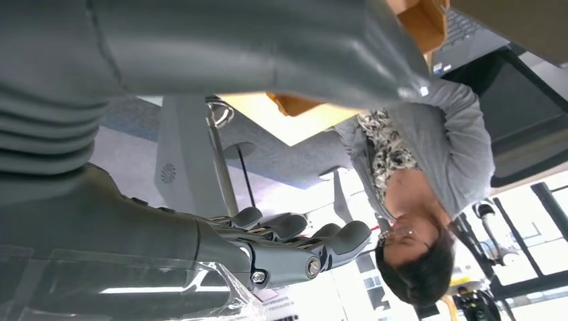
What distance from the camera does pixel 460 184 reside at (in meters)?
0.81

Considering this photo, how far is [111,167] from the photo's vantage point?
6.973ft

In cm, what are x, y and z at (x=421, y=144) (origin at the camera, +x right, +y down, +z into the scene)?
(41.6, -5.8, 86.3)

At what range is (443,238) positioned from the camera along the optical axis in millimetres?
779

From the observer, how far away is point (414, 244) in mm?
768

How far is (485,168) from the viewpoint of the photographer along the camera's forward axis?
791 mm

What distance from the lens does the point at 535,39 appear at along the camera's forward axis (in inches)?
10.99

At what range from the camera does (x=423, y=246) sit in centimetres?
76.3

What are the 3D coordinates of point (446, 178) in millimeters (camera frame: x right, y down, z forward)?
(472, 43, 829)

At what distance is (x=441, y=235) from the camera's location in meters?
0.79

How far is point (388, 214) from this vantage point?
99.8cm
